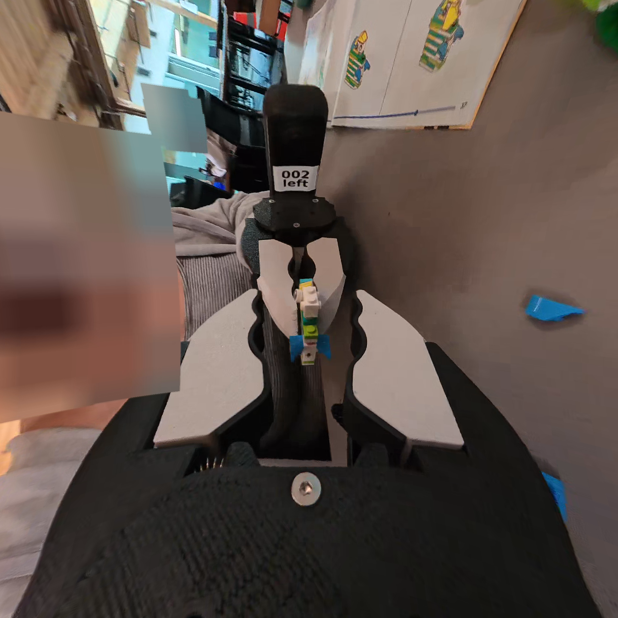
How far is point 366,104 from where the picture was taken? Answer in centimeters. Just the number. 22.0
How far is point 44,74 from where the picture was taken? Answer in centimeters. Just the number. 408.5
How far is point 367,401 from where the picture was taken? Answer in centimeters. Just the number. 7.1
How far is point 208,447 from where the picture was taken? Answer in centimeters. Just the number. 6.2
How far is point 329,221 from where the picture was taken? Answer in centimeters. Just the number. 22.3
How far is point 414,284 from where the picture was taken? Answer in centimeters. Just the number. 16.9
